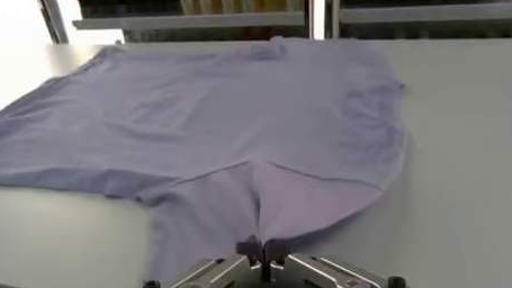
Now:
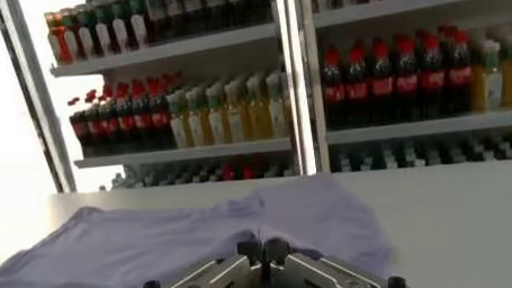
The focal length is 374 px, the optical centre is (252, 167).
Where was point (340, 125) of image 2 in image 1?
[356, 2]
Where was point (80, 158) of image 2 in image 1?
[78, 18]
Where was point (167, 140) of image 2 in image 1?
[172, 4]
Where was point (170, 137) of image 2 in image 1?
[175, 1]
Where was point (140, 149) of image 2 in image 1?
[142, 12]
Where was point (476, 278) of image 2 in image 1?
[478, 131]
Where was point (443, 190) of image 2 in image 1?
[459, 61]
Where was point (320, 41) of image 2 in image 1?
out of view
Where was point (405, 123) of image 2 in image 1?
[426, 5]
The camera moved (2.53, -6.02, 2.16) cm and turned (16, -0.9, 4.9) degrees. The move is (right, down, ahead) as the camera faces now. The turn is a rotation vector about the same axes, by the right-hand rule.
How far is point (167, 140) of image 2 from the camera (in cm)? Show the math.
In image 1: (172, 4)
Lens distortion: small
Without the rotation = (172, 4) rotated by (-16, 0.9, -4.9) degrees = (175, 124)
Disparity in y = 124 - 140 = -16 px
Pixels from centre = 124 - 167 = -43 px
Depth = (focal length · move down - pixels from centre · move ahead) / disparity = (374 · (-6.02) - (-43) · 2.16) / (-16) = (-2251.48 - (-92.88)) / (-16) = -2158.6 / (-16) = 134.9 cm
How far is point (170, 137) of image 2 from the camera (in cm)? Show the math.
In image 1: (175, 1)
Lens distortion: small
Without the rotation = (175, 1) rotated by (-16, 0.9, -4.9) degrees = (178, 121)
Disparity in y = 121 - 137 = -16 px
Pixels from centre = 121 - 167 = -46 px
Depth = (focal length · move down - pixels from centre · move ahead) / disparity = (374 · (-6.02) - (-46) · 2.16) / (-16) = (-2251.48 - (-99.36)) / (-16) = -2152.12 / (-16) = 134.5 cm
